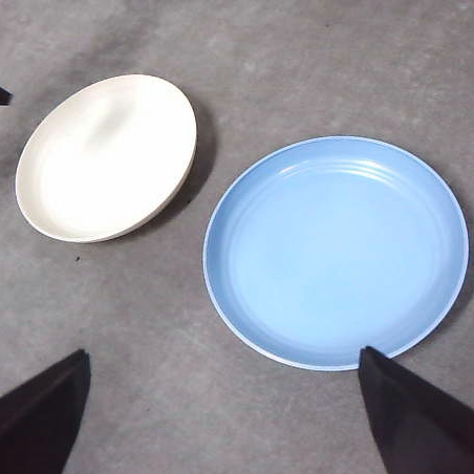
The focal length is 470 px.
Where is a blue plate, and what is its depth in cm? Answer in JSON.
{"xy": [338, 252], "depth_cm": 38.3}
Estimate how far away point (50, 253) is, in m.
0.474
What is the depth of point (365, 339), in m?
0.347
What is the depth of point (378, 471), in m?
0.315
